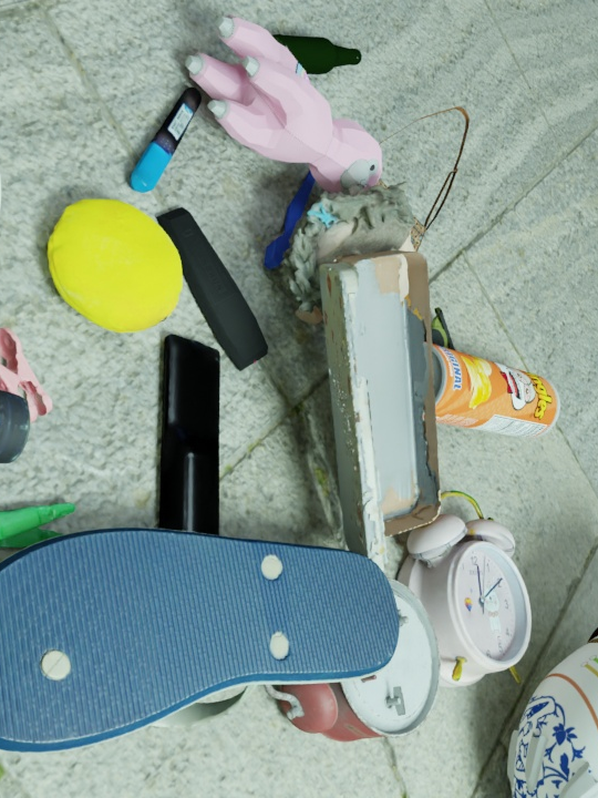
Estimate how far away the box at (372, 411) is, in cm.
73.2
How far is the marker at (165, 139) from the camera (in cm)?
74.6
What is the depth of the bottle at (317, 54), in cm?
90.1
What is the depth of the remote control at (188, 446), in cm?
68.1
